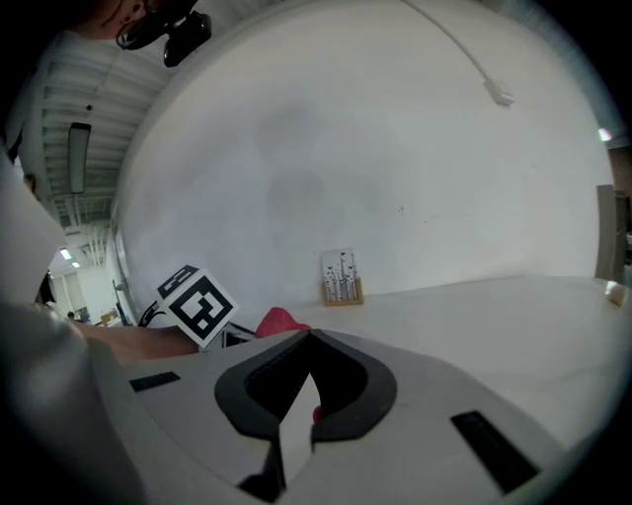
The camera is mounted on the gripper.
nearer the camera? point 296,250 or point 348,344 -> Point 348,344
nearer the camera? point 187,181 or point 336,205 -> Point 336,205
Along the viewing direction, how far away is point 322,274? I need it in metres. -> 0.419 m
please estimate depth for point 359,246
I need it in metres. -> 0.379 m
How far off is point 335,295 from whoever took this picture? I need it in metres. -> 0.398 m
